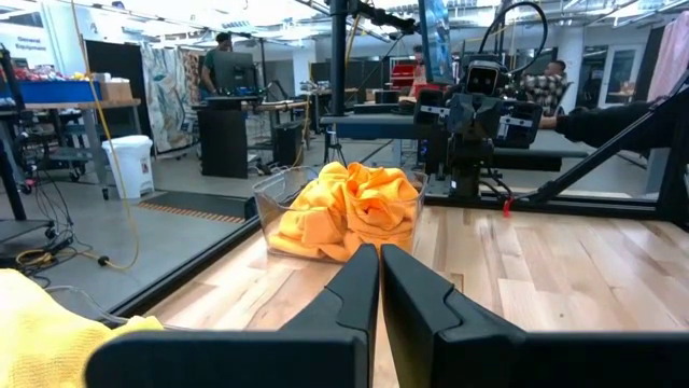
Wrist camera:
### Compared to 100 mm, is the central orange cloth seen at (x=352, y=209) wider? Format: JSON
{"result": true}

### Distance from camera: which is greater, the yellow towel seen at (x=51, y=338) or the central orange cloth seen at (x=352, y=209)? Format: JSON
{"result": "central orange cloth"}

